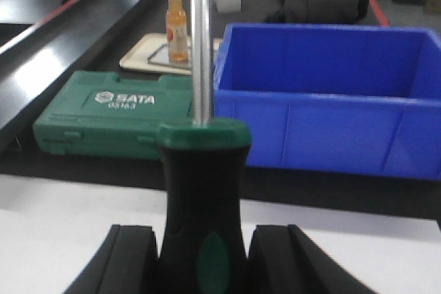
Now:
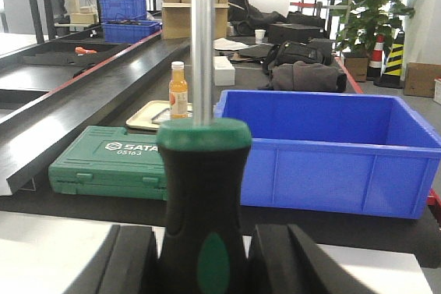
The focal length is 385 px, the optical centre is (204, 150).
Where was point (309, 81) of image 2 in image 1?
[326, 8]
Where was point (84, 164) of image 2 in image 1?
[72, 121]
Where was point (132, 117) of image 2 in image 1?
[126, 56]
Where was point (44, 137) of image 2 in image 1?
[28, 84]
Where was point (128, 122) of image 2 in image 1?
[121, 62]
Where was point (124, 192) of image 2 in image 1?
[118, 152]
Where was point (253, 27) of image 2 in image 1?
out of view
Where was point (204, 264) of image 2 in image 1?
moved
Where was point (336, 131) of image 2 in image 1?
[356, 73]
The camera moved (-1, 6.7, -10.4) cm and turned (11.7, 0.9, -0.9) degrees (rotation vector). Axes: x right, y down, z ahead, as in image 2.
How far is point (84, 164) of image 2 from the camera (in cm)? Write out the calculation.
Same point in image 1: (72, 121)
Lens distortion: small
Without the rotation = (72, 121) rotated by (-11.7, -0.9, 0.9) degrees = (64, 198)
Disparity in y = 198 − 164 = 34 px
Pixels from centre = 198 − 150 = 48 px
Depth = (focal length × move down − pixels from centre × move ahead) ÷ disparity = (385 × 6.7 − 48 × (-10.4)) ÷ 34 = (2579.5 − (-499.2)) ÷ 34 = 3078.7 ÷ 34 = 90.5 cm
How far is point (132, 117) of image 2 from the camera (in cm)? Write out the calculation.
Same point in image 1: (126, 56)
Lens distortion: small
Without the rotation = (126, 56) rotated by (-11.7, -0.9, 0.9) degrees = (123, 135)
Disparity in y = 135 − 117 = 18 px
Pixels from centre = 135 − 150 = -15 px
Depth = (focal length × move down − pixels from centre × move ahead) ÷ disparity = (385 × 6.7 − (-15) × (-10.4)) ÷ 18 = (2579.5 − 156) ÷ 18 = 2423.5 ÷ 18 = 134.6 cm
